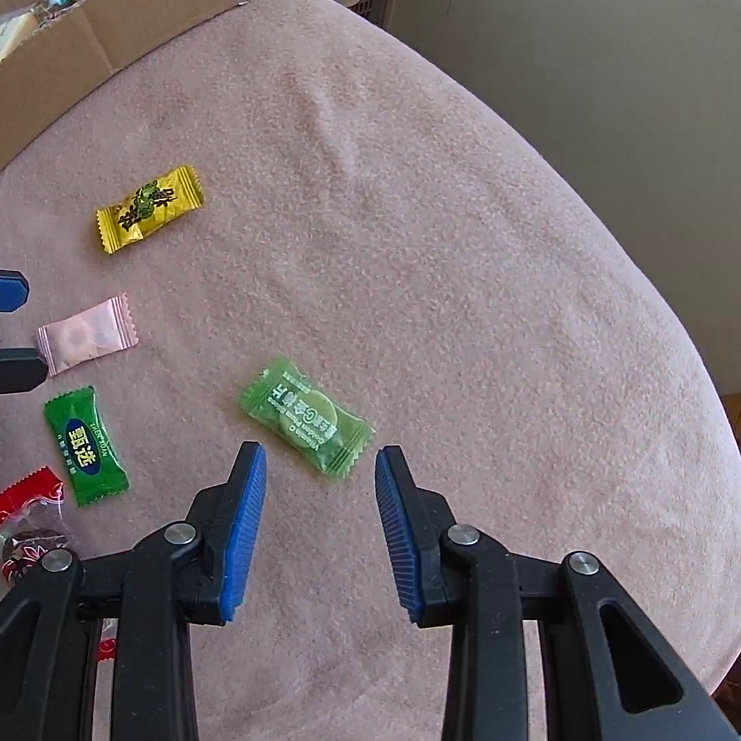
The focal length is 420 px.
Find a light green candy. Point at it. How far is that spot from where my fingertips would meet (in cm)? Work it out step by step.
Where the fingertips would meet: pixel (317, 471), depth ≈ 12.9 cm
Light green candy: pixel (306, 422), depth ≈ 14.9 cm
Forward = object depth − fingertip depth = 14.9 − 12.9 = 2.0 cm
Right of the fingertips ≈ -0.4 cm
Down from the fingertips ≈ -1.3 cm
Straight-line distance = √(forward² + right² + down²) = √(2.0² + (-0.4)² + (-1.3)²) = 2.4 cm
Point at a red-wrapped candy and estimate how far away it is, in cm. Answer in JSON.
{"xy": [22, 522], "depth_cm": 12.9}
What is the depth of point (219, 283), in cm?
16.1
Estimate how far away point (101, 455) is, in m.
0.15
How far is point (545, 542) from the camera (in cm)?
14.6
